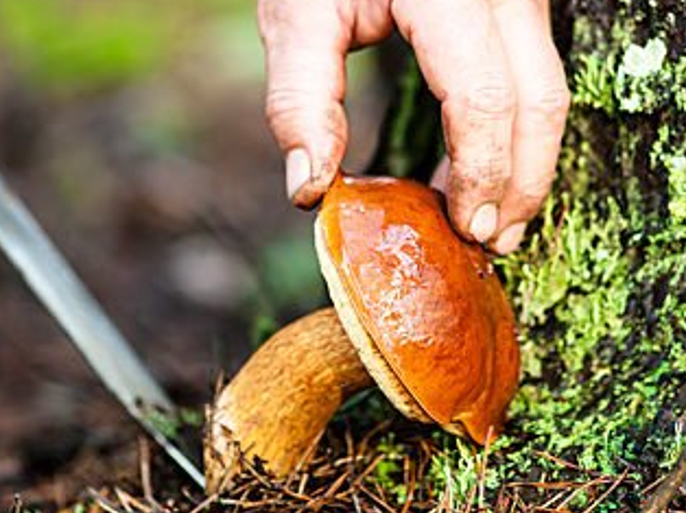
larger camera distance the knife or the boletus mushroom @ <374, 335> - the knife
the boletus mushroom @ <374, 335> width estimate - 9.8 centimetres
